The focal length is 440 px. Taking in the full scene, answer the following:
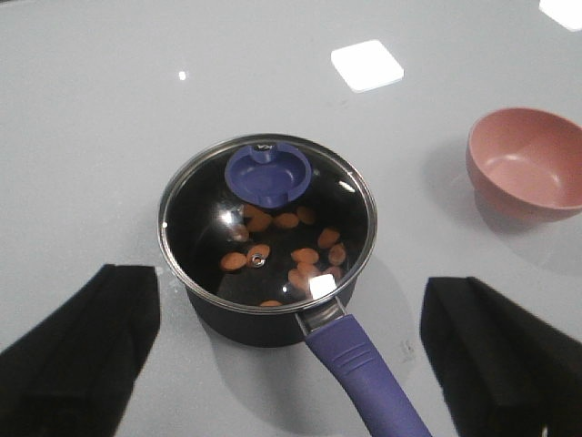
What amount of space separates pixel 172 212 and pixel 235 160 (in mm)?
82

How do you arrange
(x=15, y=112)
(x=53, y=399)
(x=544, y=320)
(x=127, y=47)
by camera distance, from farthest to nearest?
(x=127, y=47), (x=15, y=112), (x=544, y=320), (x=53, y=399)

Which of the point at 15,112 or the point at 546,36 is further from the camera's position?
the point at 546,36

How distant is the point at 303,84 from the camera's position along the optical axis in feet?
1.90

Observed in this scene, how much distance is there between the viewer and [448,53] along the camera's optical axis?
2.047 feet

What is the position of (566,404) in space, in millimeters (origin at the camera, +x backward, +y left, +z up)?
(-71, -43, -33)

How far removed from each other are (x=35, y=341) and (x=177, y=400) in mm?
306

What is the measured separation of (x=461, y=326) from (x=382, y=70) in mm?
554

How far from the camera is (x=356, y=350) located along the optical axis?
0.943 feet

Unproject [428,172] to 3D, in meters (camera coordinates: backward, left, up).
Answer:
(-0.492, -0.151, 0.028)

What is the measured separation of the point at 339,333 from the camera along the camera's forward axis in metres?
0.30

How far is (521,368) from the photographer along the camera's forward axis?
0.08 meters

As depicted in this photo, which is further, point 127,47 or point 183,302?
point 127,47

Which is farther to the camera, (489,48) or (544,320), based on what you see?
(489,48)

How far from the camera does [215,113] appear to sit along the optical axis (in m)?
0.54

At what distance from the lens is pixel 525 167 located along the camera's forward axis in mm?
479

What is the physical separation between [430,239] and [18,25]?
0.63 metres

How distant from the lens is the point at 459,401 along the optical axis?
0.09 metres

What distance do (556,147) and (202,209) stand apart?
37.3cm

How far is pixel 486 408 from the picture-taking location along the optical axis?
0.08m

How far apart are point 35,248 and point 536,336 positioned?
0.45 metres

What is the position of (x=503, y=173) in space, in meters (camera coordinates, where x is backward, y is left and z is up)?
(-0.475, -0.224, 0.026)

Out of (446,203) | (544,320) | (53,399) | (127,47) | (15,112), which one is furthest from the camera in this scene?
(127,47)
